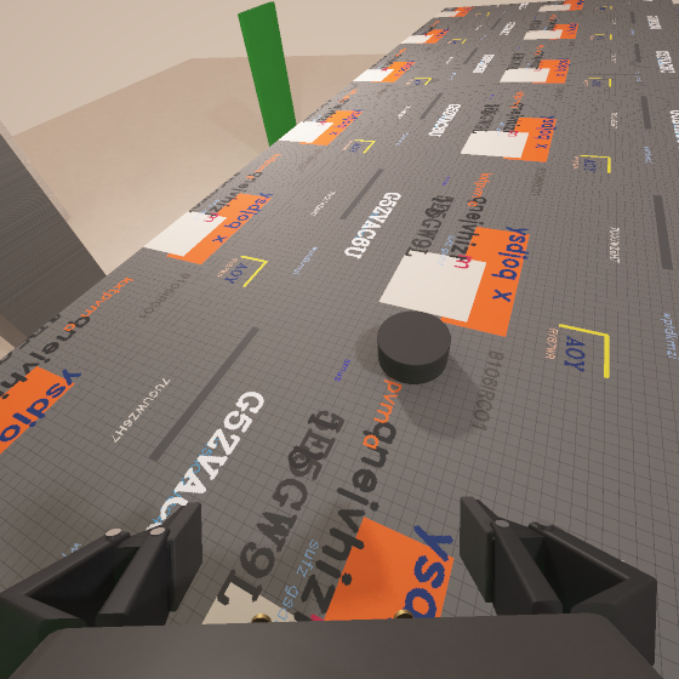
Can you tell how far the cylinder seen at (414,347) is from the camera? A rough figure will do. 28 cm
Work out which of the point at (609,484) and the point at (126,320) is closer to the camera. the point at (609,484)
Measure how far the cylinder seen at (414,347) and the point at (609,484) are from each other. A rough figure will do. 15 cm
what is distance between the point at (16,431) and the point at (252,615)
A rough figure will do. 25 cm
how far is the point at (494,298) from the point at (211,389) in real life
A rough figure will do. 27 cm
What is the distance between the point at (429,27) and the point at (126,320), measured point to point? A rough figure will do. 131 cm
